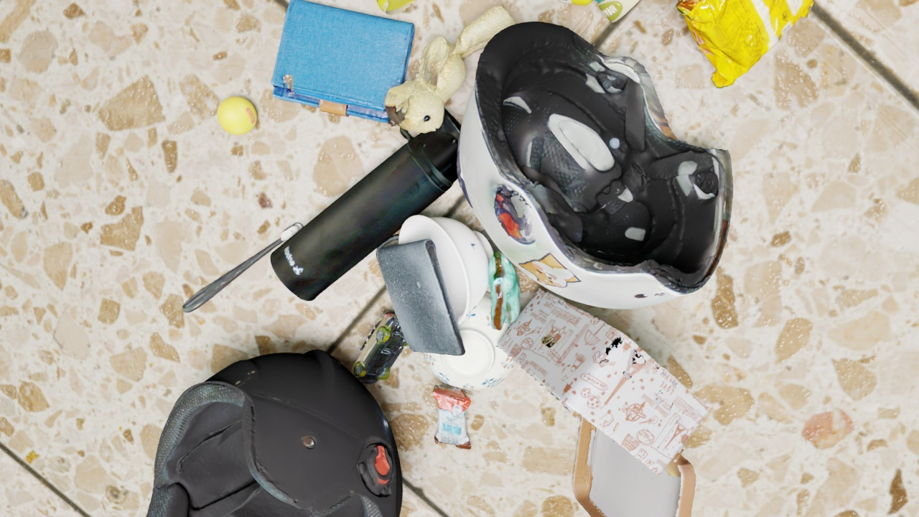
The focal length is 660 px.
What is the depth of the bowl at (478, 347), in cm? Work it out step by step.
Edge pixels: (446, 384), (506, 325)
True span parallel to the image plane ~ 9.1 cm
Span in the image = sqrt((506 - 446)**2 + (384 - 325)**2) = 84 px
Distance = focal length * true span / span in the image = 660 * 9.1 / 84 = 71.5 cm
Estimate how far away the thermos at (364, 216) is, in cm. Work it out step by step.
Edge pixels: (280, 281), (459, 135)
True span parallel to the image plane ~ 24.3 cm
Span in the image = sqrt((459 - 280)**2 + (281 - 135)**2) = 231 px
Distance = focal length * true span / span in the image = 660 * 24.3 / 231 = 69.4 cm
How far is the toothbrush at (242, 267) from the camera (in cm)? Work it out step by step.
Edge pixels: (183, 311), (301, 224)
True span parallel to the image plane ~ 16.7 cm
Span in the image = sqrt((301 - 183)**2 + (311 - 224)**2) = 147 px
Distance = focal length * true span / span in the image = 660 * 16.7 / 147 = 75.0 cm
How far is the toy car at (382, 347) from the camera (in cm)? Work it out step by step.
Edge pixels: (396, 316), (360, 380)
True span parallel to the image plane ~ 8.2 cm
Span in the image = sqrt((396 - 360)**2 + (380 - 316)**2) = 73 px
Distance = focal length * true span / span in the image = 660 * 8.2 / 73 = 74.1 cm
